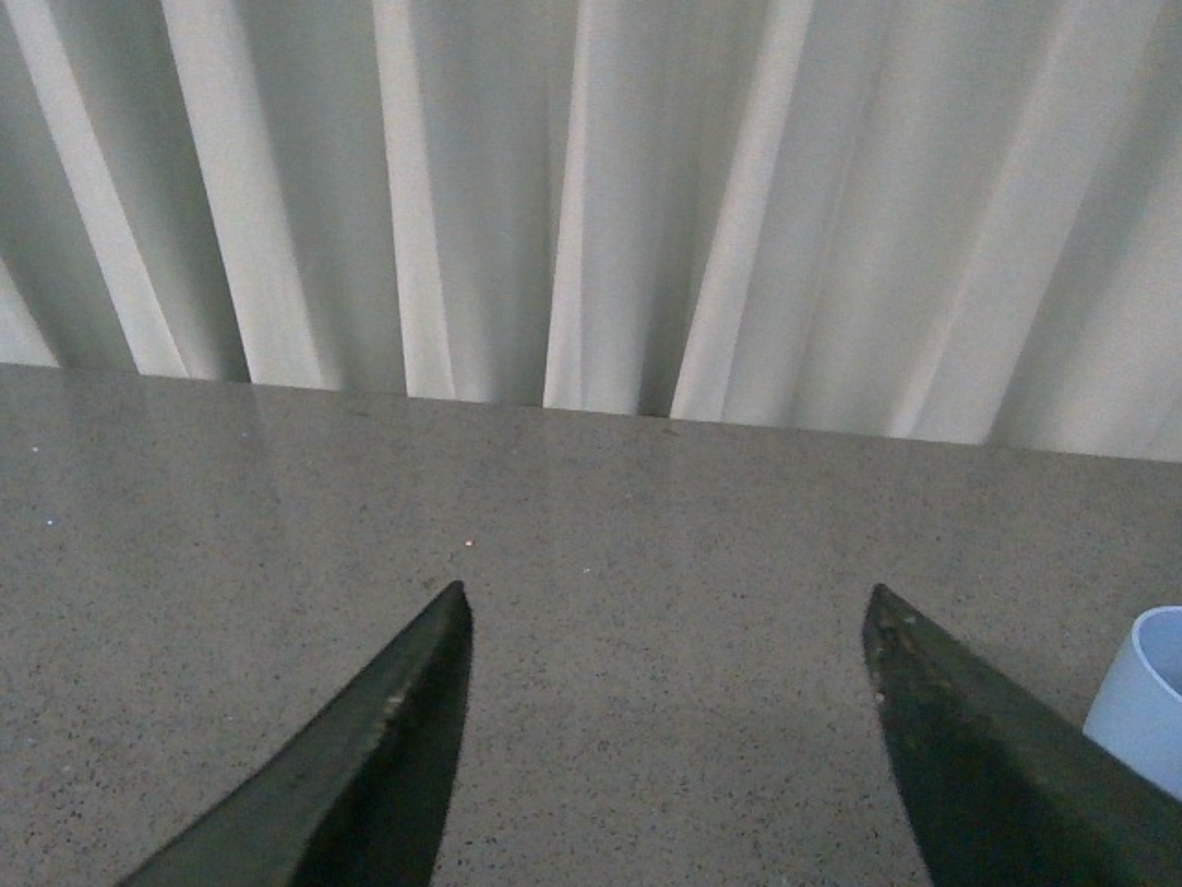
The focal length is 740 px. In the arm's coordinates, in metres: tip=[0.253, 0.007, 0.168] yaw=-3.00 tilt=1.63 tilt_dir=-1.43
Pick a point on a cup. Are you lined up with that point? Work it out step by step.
Cup: pixel (1134, 719)
Spot straight below the gripper: below the image
Offset right in the image ≈ 0.235 m
Offset up in the image ≈ 0.153 m
Image right, in the arm's axes = (cos(yaw), sin(yaw)) = (cos(-3.00), sin(-3.00)) = (-0.990, -0.141)
Image up, in the arm's axes = (-sin(yaw), cos(yaw)) = (0.141, -0.990)
Move = offset right * image right + offset up * image up = 0.235 * (-0.990, -0.141) + 0.153 * (0.141, -0.990) = (-0.211, -0.185) m
New position = tip + move = (0.253, 0.007) + (-0.211, -0.185) = (0.042, -0.178) m
Distance to move = sqrt((-0.211)^2 + (-0.185)^2) = 0.281 m
Lined up (within 0.02 m)? 0.281 >= 0.02, so no
